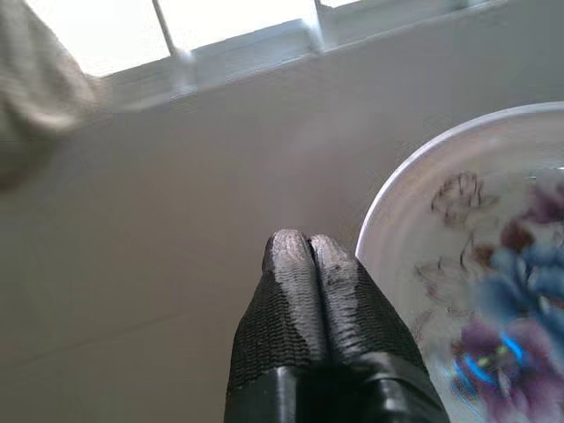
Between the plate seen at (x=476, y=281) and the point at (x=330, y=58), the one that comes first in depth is the plate seen at (x=476, y=281).
